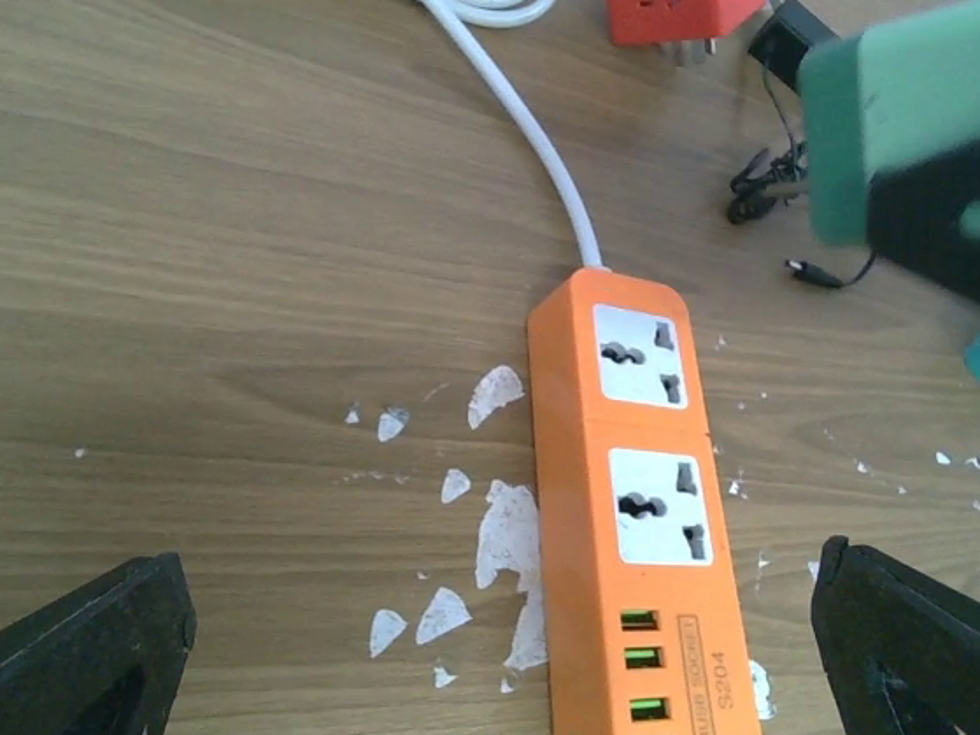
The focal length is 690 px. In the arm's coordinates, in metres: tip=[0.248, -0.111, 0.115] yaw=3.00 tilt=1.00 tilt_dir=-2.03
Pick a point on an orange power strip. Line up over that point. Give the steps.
Orange power strip: pixel (646, 632)
Where the gripper would land: (328, 652)
Offset right in the picture ≈ 0.078 m
Offset up in the picture ≈ 0.004 m
Picture right, in the arm's axes = (cos(yaw), sin(yaw)) = (cos(3.00), sin(3.00)) = (-0.990, 0.141)
Picture up, in the arm's axes = (-sin(yaw), cos(yaw)) = (-0.141, -0.990)
Move = offset right × picture right + offset up × picture up = 0.078 × (-0.990, 0.141) + 0.004 × (-0.141, -0.990) = (-0.078, 0.007) m
Target = tip + move = (0.248, -0.111) + (-0.078, 0.007) = (0.170, -0.104) m
Distance to move = √((-0.078)² + 0.007²) = 0.078 m
Lined up already (within 0.02 m)? 0.078 ≥ 0.02, so no
